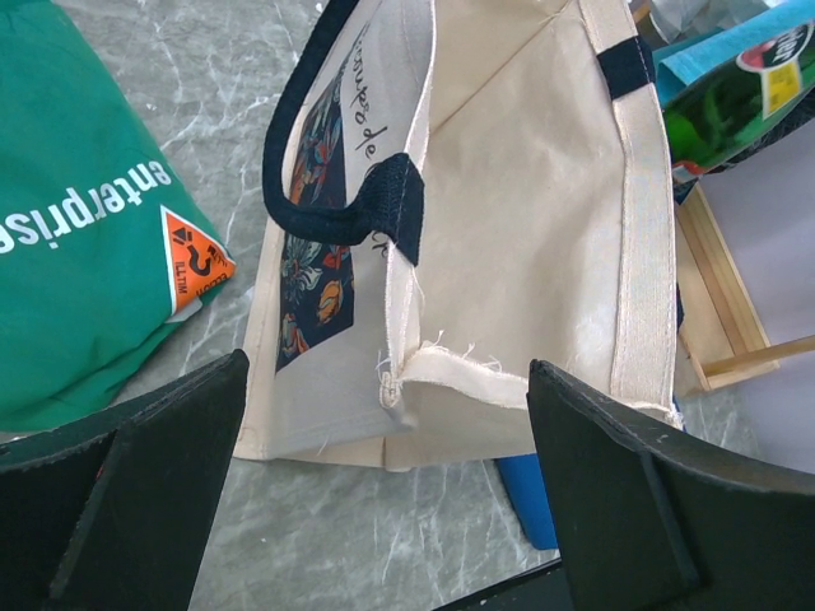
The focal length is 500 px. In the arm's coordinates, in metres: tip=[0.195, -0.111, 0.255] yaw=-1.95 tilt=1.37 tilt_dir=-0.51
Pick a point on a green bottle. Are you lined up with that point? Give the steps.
Green bottle: pixel (736, 102)
Going straight down, the gripper lands at: (208, 466)
Error right in the image ~ 0.323 m
Error up in the image ~ 0.291 m
Image right, in the arm's axes = (cos(yaw), sin(yaw)) = (cos(-1.95), sin(-1.95)) = (-0.370, -0.929)
Image up, in the arm's axes = (-sin(yaw), cos(yaw)) = (0.929, -0.370)
Move = error right * image right + error up * image up = 0.323 * (-0.370, -0.929) + 0.291 * (0.929, -0.370) = (0.151, -0.408) m
New position = tip + move = (0.195, -0.111) + (0.151, -0.408) = (0.346, -0.519) m
Length of the move = sqrt(0.151**2 + (-0.408)**2) = 0.435 m
Lined up (within 0.02 m)? 0.435 >= 0.02, so no
